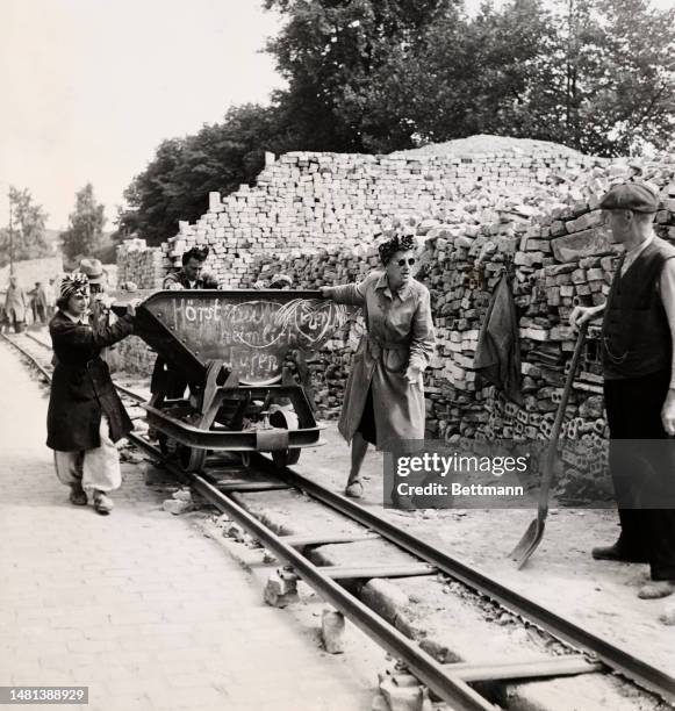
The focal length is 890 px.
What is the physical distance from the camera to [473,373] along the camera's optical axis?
788cm

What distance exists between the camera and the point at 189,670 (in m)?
3.61

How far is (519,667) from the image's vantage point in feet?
11.0

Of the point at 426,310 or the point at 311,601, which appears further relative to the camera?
the point at 426,310

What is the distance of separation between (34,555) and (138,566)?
69 centimetres

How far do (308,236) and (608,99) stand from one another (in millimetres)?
12339

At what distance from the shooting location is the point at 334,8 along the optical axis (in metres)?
30.8

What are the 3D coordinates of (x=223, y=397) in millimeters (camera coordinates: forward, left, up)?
(6848, 875, -326)

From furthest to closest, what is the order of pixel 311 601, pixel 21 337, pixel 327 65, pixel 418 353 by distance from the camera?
pixel 327 65
pixel 21 337
pixel 418 353
pixel 311 601

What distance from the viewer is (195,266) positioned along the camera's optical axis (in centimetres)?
802

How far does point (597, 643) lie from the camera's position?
3.49 m

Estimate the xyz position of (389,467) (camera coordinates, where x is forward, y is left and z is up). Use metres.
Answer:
(6.63, -0.39, -0.83)

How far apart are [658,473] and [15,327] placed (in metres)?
26.5

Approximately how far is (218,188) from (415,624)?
105 ft

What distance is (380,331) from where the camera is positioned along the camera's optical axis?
6.37 m

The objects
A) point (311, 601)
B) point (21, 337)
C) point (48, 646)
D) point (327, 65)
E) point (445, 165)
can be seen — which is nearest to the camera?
point (48, 646)

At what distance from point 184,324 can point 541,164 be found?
638 inches

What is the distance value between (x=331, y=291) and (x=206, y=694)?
13.0 ft

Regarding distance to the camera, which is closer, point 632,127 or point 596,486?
point 596,486

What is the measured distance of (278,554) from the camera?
5.02 metres

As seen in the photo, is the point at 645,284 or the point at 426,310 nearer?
the point at 645,284

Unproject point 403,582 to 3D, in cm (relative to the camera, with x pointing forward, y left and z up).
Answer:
(464, -34, -118)

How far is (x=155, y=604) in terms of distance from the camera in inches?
175
